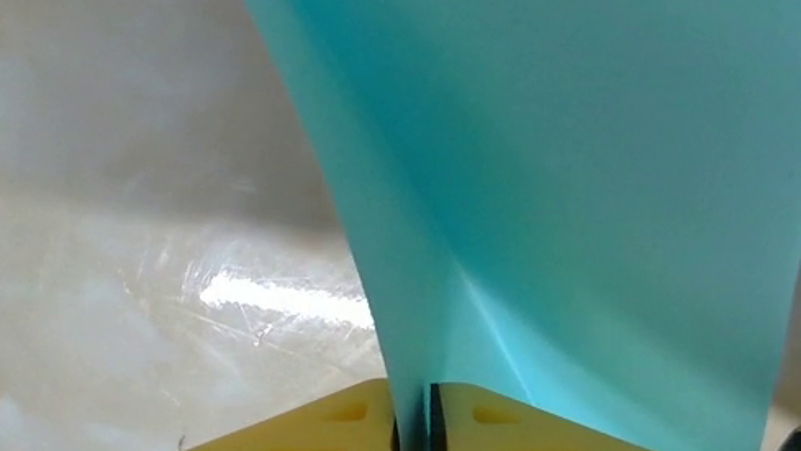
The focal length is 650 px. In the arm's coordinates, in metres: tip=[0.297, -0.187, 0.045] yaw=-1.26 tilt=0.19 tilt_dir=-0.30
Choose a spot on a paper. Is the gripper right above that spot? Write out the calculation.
Paper: at (564, 105)
Going straight down, the gripper lands at: (422, 411)
Error right in the image ≈ 0.028 m
Error up in the image ≈ 0.038 m
Image right, in the arm's axes = (cos(yaw), sin(yaw)) = (cos(-1.26), sin(-1.26)) = (0.306, -0.952)
Image up, in the arm's axes = (-sin(yaw), cos(yaw)) = (0.952, 0.306)
Move = error right · image right + error up · image up = 0.028 · (0.306, -0.952) + 0.038 · (0.952, 0.306) = (0.045, -0.015) m
Target = tip + move = (0.297, -0.187) + (0.045, -0.015) = (0.342, -0.202) m
Length of the move = √(0.045² + (-0.015)²) = 0.047 m
Lined up (within 0.02 m)? 0.047 ≥ 0.02, so no
